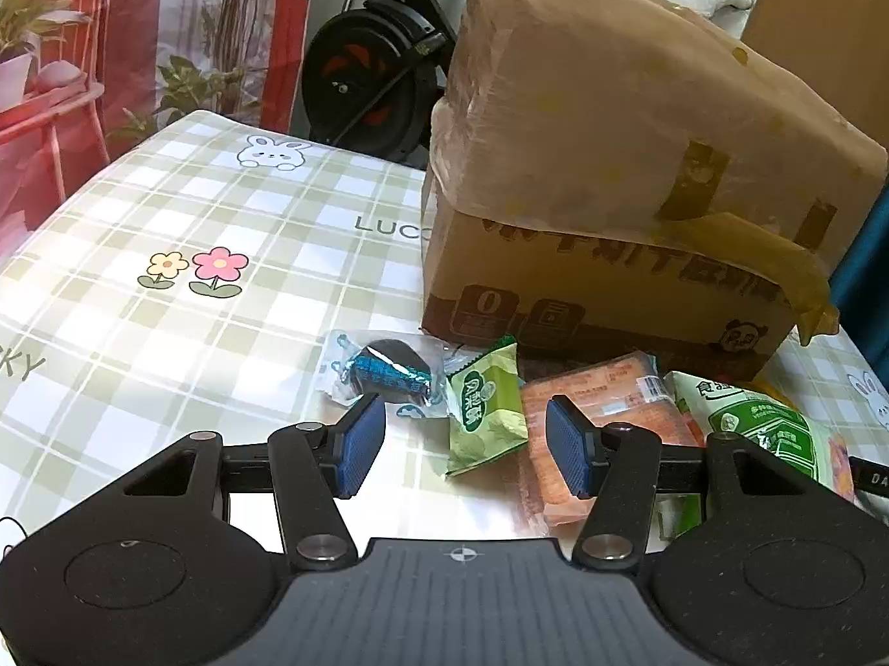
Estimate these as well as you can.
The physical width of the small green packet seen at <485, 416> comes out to 3.9 centimeters.
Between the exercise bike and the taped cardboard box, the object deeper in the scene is the exercise bike.
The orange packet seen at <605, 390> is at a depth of 24.1 centimeters.
